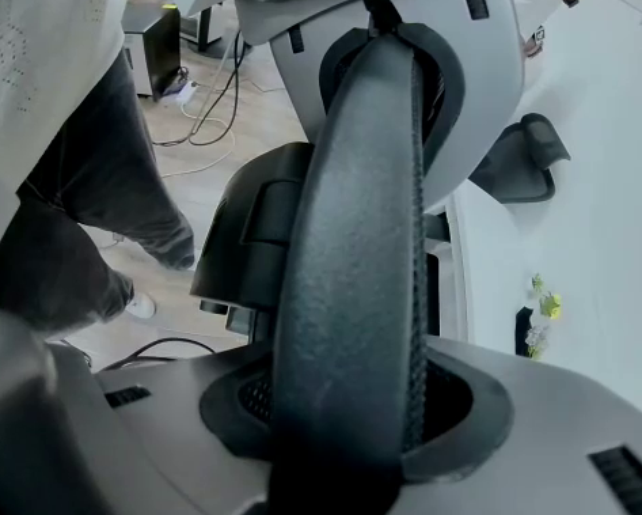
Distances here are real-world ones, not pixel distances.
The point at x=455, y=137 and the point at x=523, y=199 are 1193 millimeters apart.
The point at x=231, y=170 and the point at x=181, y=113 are 592 millimeters apart.
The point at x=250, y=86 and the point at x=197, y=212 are 1134 millimeters apart.
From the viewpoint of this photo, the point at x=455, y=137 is 74 millimeters away.
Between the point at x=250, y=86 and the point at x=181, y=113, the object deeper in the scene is the point at x=250, y=86.
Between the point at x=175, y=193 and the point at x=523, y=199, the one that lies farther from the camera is the point at x=175, y=193.
